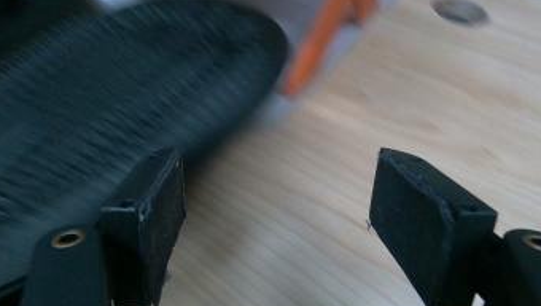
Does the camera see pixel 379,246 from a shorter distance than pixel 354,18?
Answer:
yes
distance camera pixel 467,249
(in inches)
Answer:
3 in
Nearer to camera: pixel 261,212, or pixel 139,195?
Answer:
pixel 139,195
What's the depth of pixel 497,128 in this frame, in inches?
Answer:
10 in
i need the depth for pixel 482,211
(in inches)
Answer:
3 in
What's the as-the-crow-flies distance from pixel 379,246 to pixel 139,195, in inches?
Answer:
6 in
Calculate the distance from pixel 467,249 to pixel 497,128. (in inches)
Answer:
8 in
